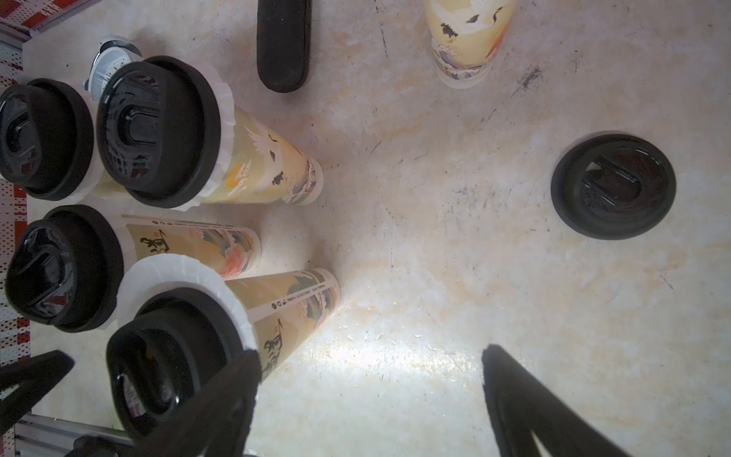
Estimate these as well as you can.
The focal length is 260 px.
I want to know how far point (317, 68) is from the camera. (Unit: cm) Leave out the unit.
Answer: 33.2
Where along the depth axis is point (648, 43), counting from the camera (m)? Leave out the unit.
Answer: 0.234
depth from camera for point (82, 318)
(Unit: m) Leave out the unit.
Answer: 0.189
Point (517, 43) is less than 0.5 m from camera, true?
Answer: Yes
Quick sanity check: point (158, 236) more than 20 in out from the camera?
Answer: No
